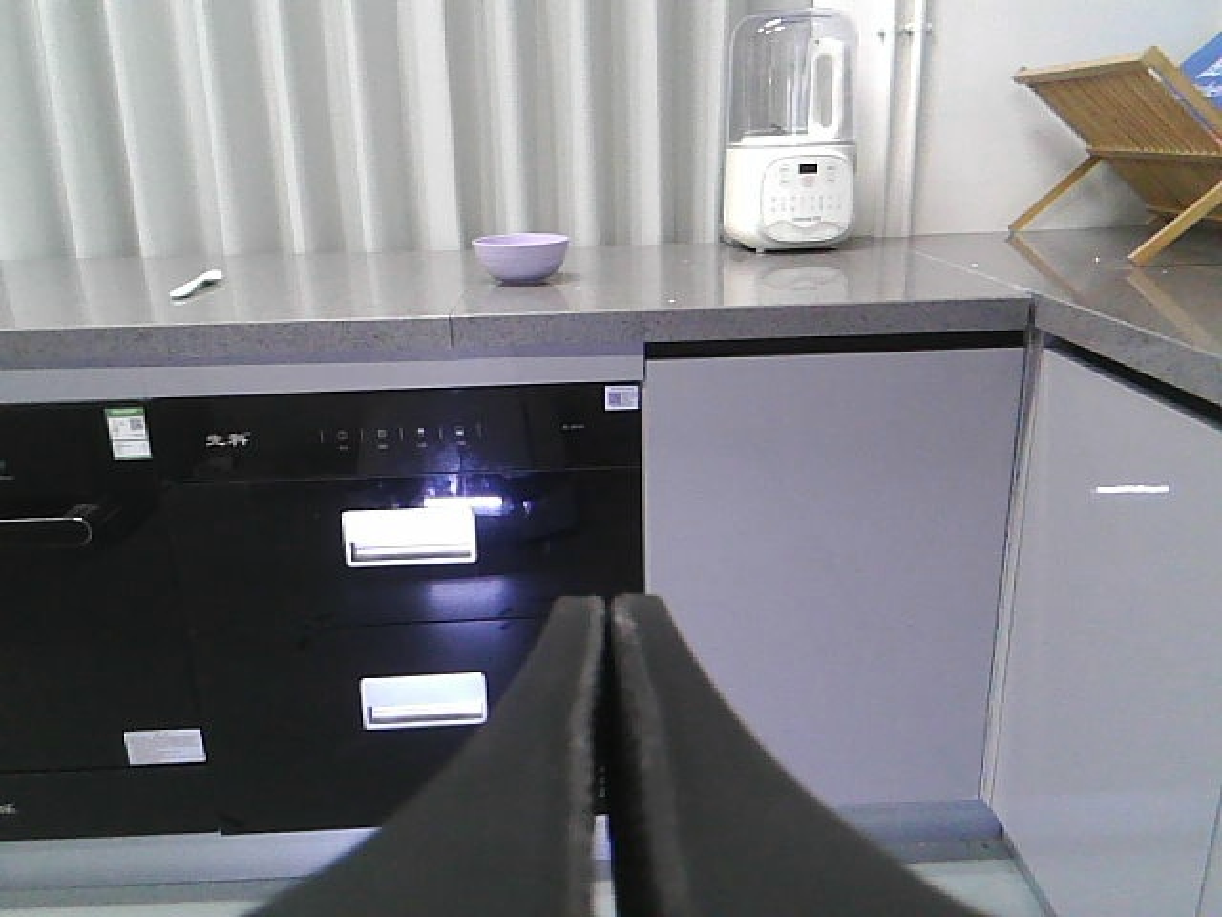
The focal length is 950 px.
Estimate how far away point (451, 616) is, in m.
1.246
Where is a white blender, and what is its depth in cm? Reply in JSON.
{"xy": [787, 134], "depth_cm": 154.2}
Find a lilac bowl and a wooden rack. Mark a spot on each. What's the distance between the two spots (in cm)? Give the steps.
Lilac bowl: at (520, 255), depth ≈ 127.1 cm
Wooden rack: at (1125, 142), depth ≈ 150.0 cm
Offset across the image ≈ 95.6 cm
Depth offset = 150.0 − 127.1 = 22.9 cm
Straight-line distance = √(offset across the image² + depth offset²) = √(95.6² + 22.9²) = 98.3 cm
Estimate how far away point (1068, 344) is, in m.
1.101
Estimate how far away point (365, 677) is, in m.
1.270
